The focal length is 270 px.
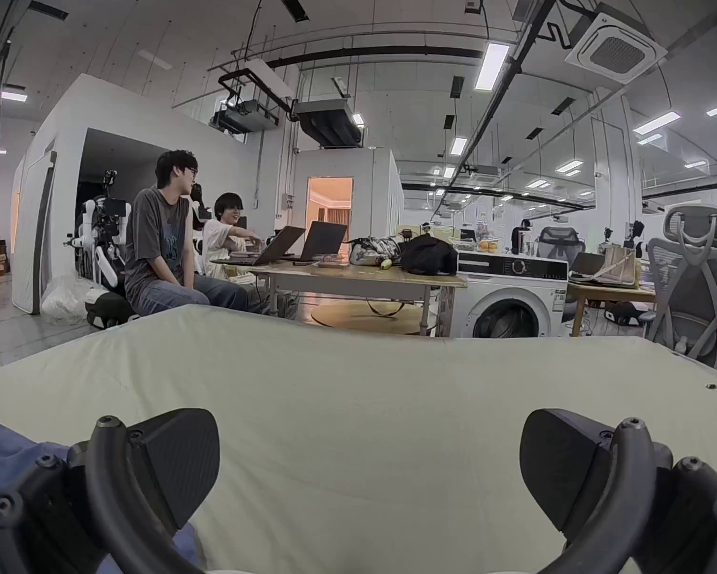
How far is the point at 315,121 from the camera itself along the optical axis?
4.613 m

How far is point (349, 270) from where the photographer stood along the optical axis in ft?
3.709

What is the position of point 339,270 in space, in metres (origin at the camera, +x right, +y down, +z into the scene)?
(-0.080, -0.067, 1.108)

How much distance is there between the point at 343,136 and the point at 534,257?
5.299m

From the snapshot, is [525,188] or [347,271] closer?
[347,271]

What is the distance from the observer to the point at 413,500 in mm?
243

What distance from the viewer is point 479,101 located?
5.828m

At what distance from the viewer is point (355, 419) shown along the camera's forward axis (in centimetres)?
40.4

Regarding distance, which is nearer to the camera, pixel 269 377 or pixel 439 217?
pixel 269 377

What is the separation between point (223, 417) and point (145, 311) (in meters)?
1.049

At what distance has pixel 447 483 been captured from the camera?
0.265 meters

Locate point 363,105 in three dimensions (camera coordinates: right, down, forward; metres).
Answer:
(0.121, -5.216, 6.614)

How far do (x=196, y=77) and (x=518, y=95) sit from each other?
7.857m

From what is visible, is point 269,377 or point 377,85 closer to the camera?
point 269,377

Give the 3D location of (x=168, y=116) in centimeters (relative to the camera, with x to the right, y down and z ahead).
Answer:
(-322.0, -281.9, 317.3)

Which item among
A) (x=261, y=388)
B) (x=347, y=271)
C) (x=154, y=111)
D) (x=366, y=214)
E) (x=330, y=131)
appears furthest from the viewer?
(x=366, y=214)

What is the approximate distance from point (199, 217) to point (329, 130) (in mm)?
3288

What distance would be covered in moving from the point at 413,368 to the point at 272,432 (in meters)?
0.371

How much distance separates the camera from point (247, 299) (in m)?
1.387

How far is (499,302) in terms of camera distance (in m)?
1.133

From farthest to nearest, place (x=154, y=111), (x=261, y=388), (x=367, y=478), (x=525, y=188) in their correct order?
(x=525, y=188) → (x=154, y=111) → (x=261, y=388) → (x=367, y=478)

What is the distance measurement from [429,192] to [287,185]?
14.073ft

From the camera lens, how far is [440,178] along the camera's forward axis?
7.807m
